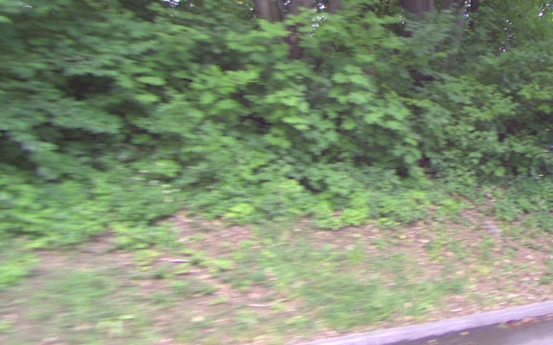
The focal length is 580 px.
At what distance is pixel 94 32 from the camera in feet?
19.6

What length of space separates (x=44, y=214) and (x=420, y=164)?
4.98 m

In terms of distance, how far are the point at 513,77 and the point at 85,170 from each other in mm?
6274

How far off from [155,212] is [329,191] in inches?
79.9

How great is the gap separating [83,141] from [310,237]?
254 centimetres

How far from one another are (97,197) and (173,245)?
92 cm

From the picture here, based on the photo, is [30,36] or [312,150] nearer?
[30,36]

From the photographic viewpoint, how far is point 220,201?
6.08 meters

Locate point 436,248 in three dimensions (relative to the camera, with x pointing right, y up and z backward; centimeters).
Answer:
(174, -79, -613)

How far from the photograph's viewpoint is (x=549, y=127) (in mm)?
8570

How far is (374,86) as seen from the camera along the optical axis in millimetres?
8170

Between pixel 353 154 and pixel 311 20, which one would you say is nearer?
pixel 311 20

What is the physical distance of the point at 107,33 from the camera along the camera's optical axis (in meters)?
5.99

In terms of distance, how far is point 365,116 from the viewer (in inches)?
260

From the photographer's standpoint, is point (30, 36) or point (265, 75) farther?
point (265, 75)

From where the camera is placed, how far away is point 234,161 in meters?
6.34

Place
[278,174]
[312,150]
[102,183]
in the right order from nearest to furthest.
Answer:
[102,183] → [278,174] → [312,150]

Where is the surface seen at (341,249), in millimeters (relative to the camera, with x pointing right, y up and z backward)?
(643, -726, -5686)

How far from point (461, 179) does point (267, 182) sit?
3.11 m

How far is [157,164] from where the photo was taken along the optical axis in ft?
19.5

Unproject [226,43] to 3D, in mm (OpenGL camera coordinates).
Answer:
(-567, 1441, -6767)

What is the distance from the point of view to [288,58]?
7785mm

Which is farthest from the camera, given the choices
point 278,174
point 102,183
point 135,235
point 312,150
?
point 312,150
